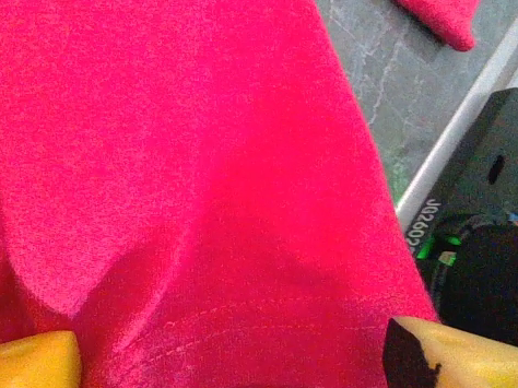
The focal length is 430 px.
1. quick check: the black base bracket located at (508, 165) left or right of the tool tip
Right for the black base bracket located at (508, 165).
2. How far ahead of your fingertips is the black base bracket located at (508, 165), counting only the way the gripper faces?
It's 101 millimeters.
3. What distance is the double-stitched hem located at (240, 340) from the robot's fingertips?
About 19 millimeters straight-line.
